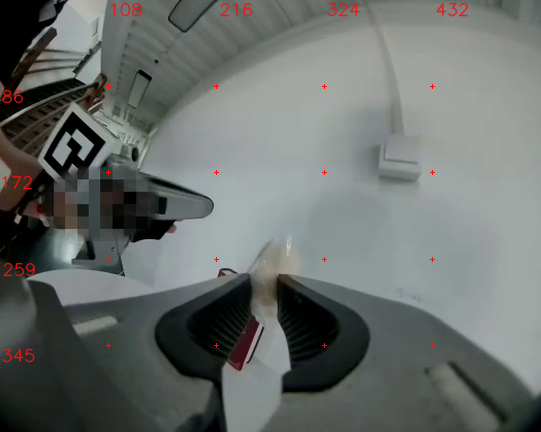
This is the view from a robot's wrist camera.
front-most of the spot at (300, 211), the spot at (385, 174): the spot at (385, 174)
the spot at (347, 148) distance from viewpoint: 334 millimetres
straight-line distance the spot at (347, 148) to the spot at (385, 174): 113 millimetres
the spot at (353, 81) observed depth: 341 millimetres
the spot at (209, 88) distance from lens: 1040 millimetres
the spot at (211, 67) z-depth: 1134 millimetres
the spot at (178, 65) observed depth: 1099 millimetres
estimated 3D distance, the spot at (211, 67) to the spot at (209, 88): 438 millimetres
